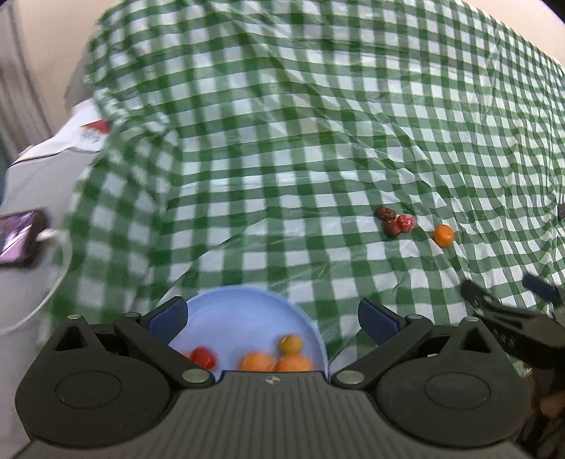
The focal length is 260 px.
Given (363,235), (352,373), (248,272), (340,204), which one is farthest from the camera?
(340,204)

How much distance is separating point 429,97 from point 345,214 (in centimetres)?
38.4

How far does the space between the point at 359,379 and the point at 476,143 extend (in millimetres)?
681

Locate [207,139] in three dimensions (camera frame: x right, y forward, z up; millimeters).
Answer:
(-138, 499, 195)

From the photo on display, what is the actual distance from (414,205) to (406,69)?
326 mm

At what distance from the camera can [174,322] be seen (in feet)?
0.38

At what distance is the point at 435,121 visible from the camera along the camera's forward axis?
485 mm

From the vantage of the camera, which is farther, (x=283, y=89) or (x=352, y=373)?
(x=283, y=89)

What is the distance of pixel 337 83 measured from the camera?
461mm

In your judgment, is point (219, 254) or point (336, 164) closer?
point (219, 254)

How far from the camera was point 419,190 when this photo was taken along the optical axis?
448mm

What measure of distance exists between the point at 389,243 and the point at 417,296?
0.10 meters

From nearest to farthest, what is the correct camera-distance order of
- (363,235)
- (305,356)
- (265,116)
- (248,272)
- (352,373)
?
(352,373), (305,356), (248,272), (363,235), (265,116)

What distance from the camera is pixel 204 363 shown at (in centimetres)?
25.6

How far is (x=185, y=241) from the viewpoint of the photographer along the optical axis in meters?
0.39

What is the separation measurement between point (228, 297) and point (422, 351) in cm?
26.6

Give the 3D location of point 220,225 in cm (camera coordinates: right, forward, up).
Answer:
(-8.6, 41.0, 1.6)

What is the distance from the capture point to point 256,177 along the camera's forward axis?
479 mm

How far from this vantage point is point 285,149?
19.58 inches

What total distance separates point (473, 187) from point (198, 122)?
23.70 inches

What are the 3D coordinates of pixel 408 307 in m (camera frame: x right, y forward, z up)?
(0.181, 0.317, -0.097)

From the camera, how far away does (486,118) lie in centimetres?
46.6

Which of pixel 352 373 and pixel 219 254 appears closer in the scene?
pixel 352 373
